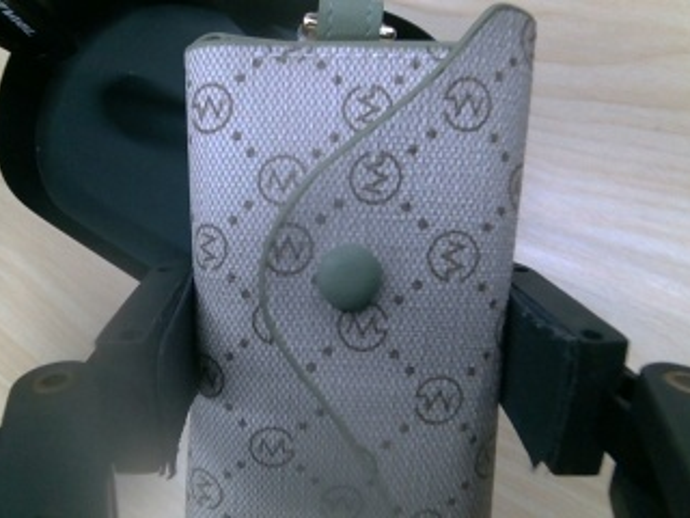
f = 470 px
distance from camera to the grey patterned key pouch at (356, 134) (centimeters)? About 7 cm.
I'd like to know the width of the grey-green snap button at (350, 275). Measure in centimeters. About 1 cm.
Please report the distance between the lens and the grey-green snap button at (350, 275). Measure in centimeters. About 7 cm.
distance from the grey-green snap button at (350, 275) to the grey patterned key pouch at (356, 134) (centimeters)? About 2 cm.
